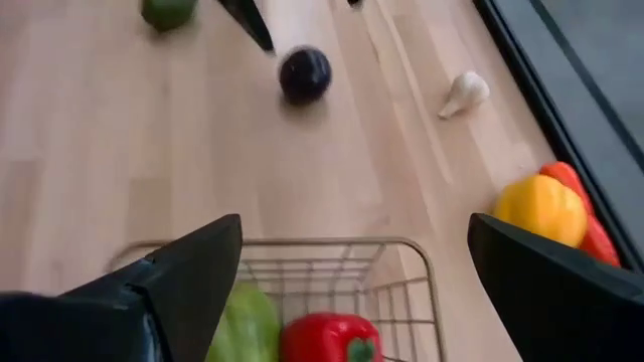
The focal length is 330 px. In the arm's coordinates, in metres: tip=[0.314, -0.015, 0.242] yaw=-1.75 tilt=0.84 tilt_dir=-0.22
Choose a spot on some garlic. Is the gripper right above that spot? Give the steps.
Garlic: at (470, 89)
Going straight down, the gripper lands at: (319, 315)
Gap right in the image ~ 0.184 m
Gap up in the image ~ 0.260 m
Image right, in the arm's axes = (cos(yaw), sin(yaw)) = (cos(-1.75), sin(-1.75)) = (-0.178, -0.984)
Image up, in the arm's axes = (-sin(yaw), cos(yaw)) = (0.984, -0.178)
Move = gap right * image right + gap up * image up = 0.184 * (-0.178, -0.984) + 0.260 * (0.984, -0.178) = (0.223, -0.227) m
Goal = tip + move = (0.314, -0.015) + (0.223, -0.227) = (0.537, -0.242) m
Length of the move = sqrt(0.223**2 + (-0.227)**2) = 0.318 m
Lined up (within 0.02 m)? 0.318 >= 0.02, so no
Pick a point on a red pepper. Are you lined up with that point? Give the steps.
Red pepper: at (325, 337)
Going straight down, the gripper lands at: (319, 315)
Gap right in the image ~ 0.001 m
Gap up in the image ~ -0.023 m
Image right, in the arm's axes = (cos(yaw), sin(yaw)) = (cos(-1.75), sin(-1.75)) = (-0.178, -0.984)
Image up, in the arm's axes = (-sin(yaw), cos(yaw)) = (0.984, -0.178)
Move = gap right * image right + gap up * image up = 0.001 * (-0.178, -0.984) + (-0.023) * (0.984, -0.178) = (-0.023, 0.003) m
Goal = tip + move = (0.314, -0.015) + (-0.023, 0.003) = (0.291, -0.012) m
Length of the move = sqrt((-0.023)**2 + 0.003**2) = 0.023 m
Lined up (within 0.02 m)? 0.023 >= 0.02, so no
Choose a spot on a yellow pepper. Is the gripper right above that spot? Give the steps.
Yellow pepper: at (539, 205)
Going straight down, the gripper lands at: (319, 315)
Gap right in the image ~ 0.210 m
Gap up in the image ~ 0.095 m
Image right, in the arm's axes = (cos(yaw), sin(yaw)) = (cos(-1.75), sin(-1.75)) = (-0.178, -0.984)
Image up, in the arm's axes = (-sin(yaw), cos(yaw)) = (0.984, -0.178)
Move = gap right * image right + gap up * image up = 0.210 * (-0.178, -0.984) + 0.095 * (0.984, -0.178) = (0.056, -0.224) m
Goal = tip + move = (0.314, -0.015) + (0.056, -0.224) = (0.370, -0.239) m
Length of the move = sqrt(0.056**2 + (-0.224)**2) = 0.231 m
Lined up (within 0.02 m)? 0.231 >= 0.02, so no
